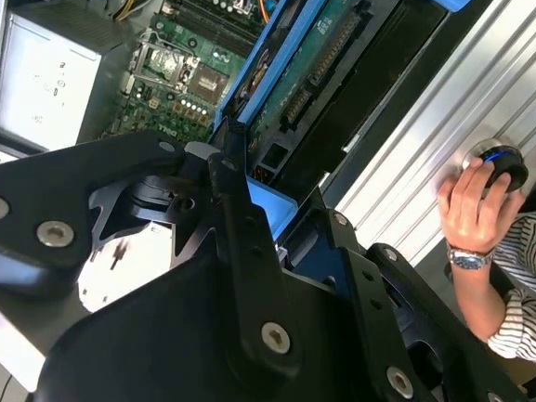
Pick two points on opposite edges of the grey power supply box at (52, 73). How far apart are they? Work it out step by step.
Physical size ≈ 12.4 cm
Edge pixels: (3, 59), (117, 93)
Apparent size = √((117 - 3)² + (93 - 59)²) = 119 px
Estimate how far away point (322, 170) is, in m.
0.14
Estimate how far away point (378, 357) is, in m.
0.07
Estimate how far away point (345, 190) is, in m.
0.35
